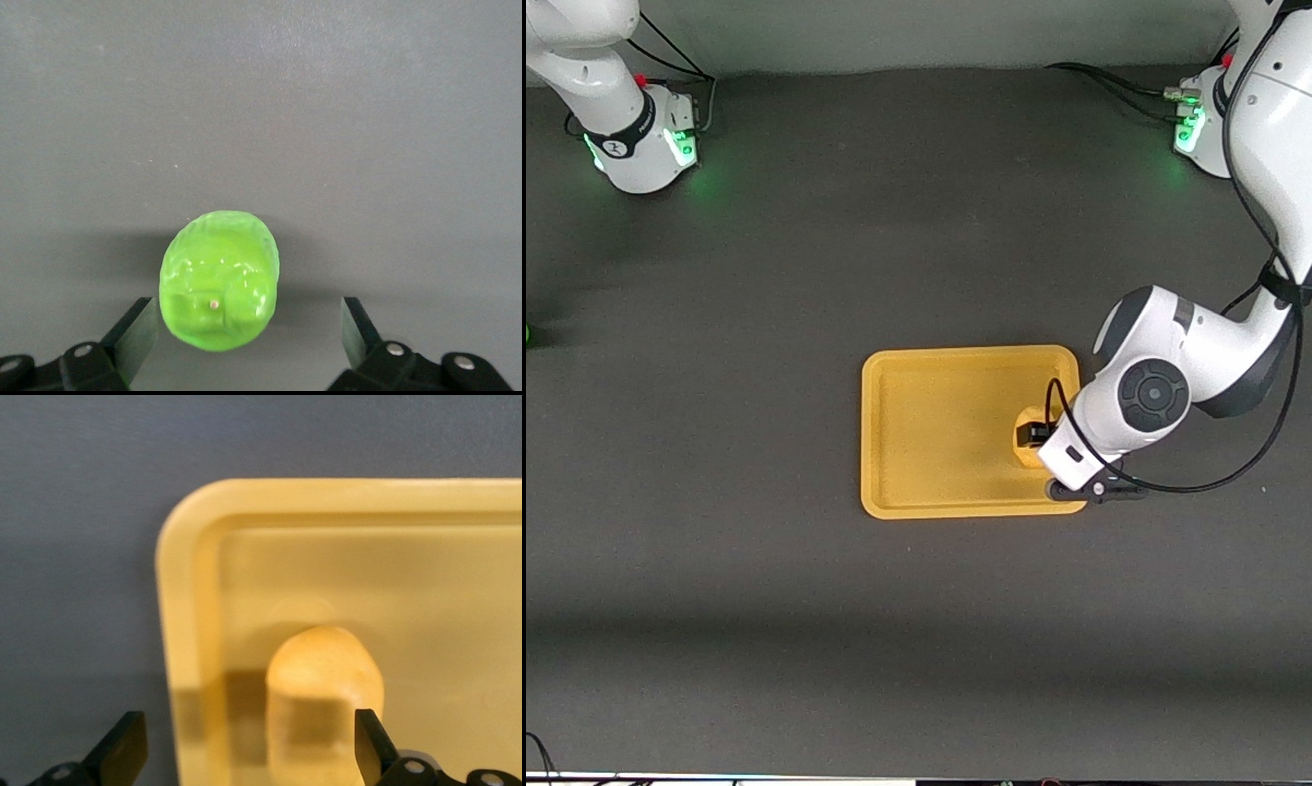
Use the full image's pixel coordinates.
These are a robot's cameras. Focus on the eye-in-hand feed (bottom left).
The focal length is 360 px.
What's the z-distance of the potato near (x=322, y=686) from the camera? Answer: 17.0 cm
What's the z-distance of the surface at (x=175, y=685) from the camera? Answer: 18.3 cm
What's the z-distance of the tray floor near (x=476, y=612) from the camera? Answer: 20.2 cm
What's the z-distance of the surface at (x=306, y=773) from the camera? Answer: 18.2 cm
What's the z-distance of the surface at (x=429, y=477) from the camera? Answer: 18.8 cm
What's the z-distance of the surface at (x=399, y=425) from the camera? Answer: 18.1 cm
